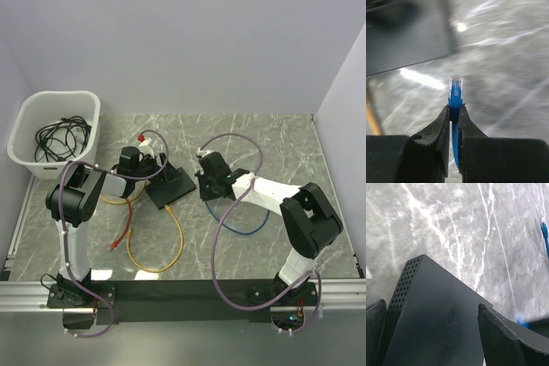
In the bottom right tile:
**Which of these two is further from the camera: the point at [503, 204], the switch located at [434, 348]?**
the point at [503, 204]

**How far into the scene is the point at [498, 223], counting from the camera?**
30.5cm

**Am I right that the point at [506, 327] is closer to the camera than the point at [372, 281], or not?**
yep

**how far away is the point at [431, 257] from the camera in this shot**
19.5cm

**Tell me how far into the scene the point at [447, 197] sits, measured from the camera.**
22.9cm

